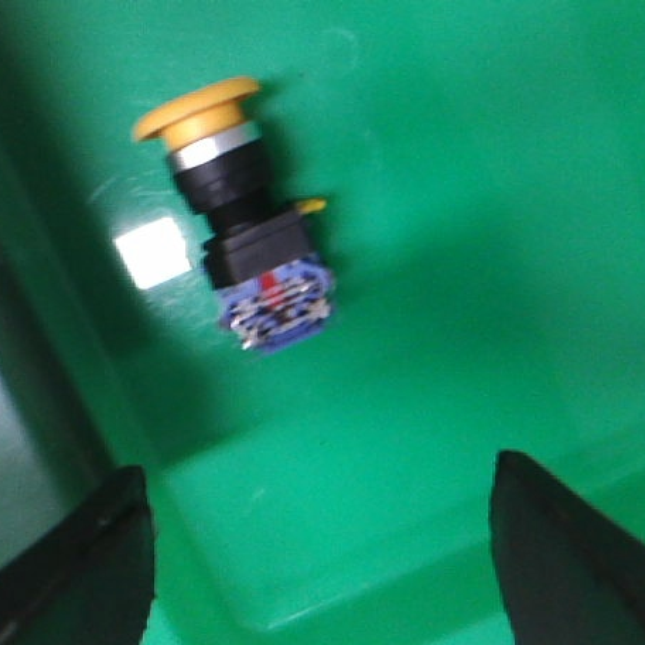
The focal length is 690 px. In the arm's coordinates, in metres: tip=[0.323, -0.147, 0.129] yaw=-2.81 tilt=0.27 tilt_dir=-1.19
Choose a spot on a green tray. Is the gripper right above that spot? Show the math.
Green tray: pixel (543, 170)
Where the gripper would land: (329, 388)
Gap right in the picture ≈ 0.073 m
Gap up in the picture ≈ 0.071 m
Picture right, in the arm's axes = (cos(yaw), sin(yaw)) = (cos(-2.81), sin(-2.81)) = (-0.946, -0.326)
Picture up, in the arm's axes = (-sin(yaw), cos(yaw)) = (0.326, -0.946)
Move = gap right * picture right + gap up * picture up = 0.073 * (-0.946, -0.326) + 0.071 * (0.326, -0.946) = (-0.046, -0.091) m
Target = tip + move = (0.323, -0.147) + (-0.046, -0.091) = (0.277, -0.238) m
Distance to move = sqrt((-0.046)^2 + (-0.091)^2) = 0.102 m
Lined up (within 0.02 m)? 0.102 >= 0.02, so no
